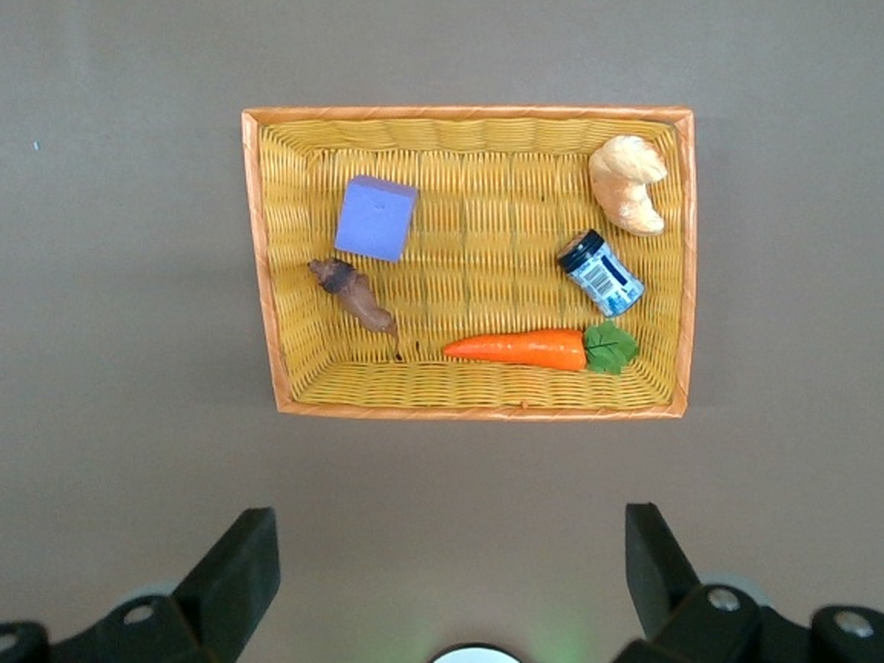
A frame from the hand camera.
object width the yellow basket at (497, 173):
0.395 meters
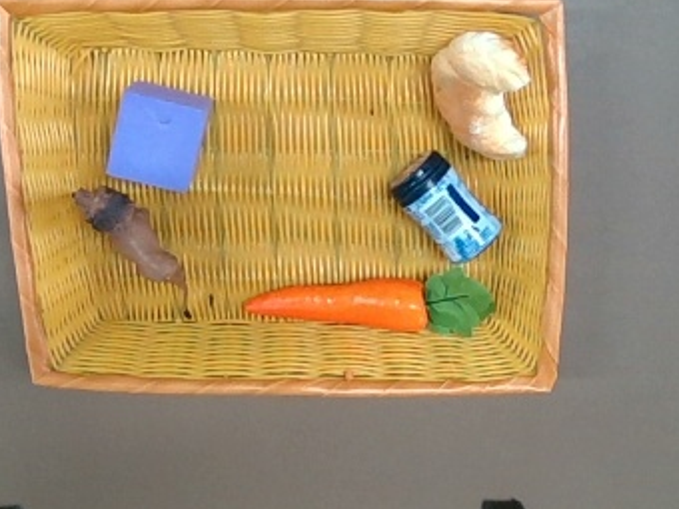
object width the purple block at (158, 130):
0.060 meters
